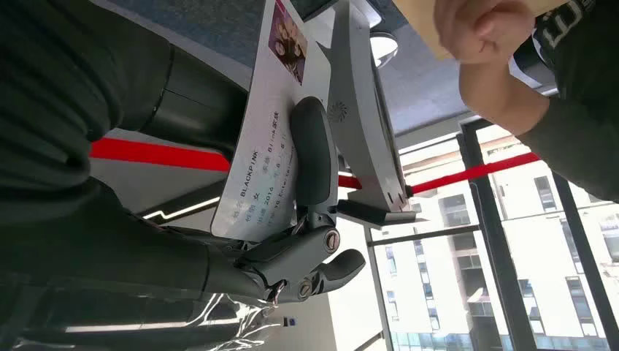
Say whether the spot at (494, 206) sits closer to the lens than the spot at (350, 102) does. Answer: No
Estimate depth: the spot at (485, 197). Report lengths in meters. Answer: About 2.88 metres
Depth reading at the spot at (365, 190) (meters)? Answer: About 1.26 metres
How far does the spot at (505, 262) lie from the point of view of this shot (meters)? Answer: About 2.69 metres
Next, the distance between the spot at (505, 262) and the spot at (222, 60). Report lengths in meters. Answer: About 2.75 metres
Check: the spot at (491, 319) nearer than 3.7 metres to camera? Answer: Yes
